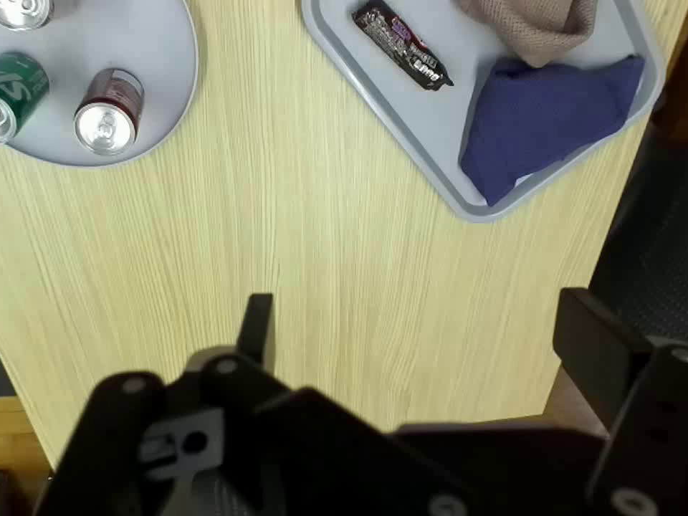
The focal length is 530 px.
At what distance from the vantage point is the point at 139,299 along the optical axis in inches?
28.67

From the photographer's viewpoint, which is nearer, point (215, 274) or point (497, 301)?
point (215, 274)

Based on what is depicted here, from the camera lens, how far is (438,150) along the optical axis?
672 mm

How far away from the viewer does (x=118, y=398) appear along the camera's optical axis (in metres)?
0.10

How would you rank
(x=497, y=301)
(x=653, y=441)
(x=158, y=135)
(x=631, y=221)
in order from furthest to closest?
(x=631, y=221), (x=497, y=301), (x=158, y=135), (x=653, y=441)

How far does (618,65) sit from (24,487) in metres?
2.29

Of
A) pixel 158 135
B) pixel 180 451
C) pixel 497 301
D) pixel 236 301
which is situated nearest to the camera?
pixel 180 451

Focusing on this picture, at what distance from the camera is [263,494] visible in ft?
0.33

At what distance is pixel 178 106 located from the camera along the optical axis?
58.2 cm

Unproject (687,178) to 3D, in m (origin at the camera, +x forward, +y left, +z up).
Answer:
(1.021, -0.641, 0.148)

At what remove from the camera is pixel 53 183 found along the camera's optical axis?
24.17 inches

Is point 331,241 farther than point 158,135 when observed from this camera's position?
Yes

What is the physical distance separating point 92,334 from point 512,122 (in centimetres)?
63.9

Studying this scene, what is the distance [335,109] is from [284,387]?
0.55 metres

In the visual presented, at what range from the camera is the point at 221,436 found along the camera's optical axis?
0.12 m

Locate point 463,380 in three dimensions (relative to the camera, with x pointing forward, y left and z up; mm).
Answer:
(937, -208, -216)

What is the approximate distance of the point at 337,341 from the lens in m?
0.83

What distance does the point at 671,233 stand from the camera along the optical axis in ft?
3.34

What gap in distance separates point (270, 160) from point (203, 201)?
0.335 ft

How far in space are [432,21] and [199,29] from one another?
0.824ft

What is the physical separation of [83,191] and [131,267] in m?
0.12

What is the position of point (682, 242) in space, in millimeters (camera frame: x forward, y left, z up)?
(999, -618, 28)

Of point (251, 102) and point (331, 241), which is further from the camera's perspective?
point (331, 241)
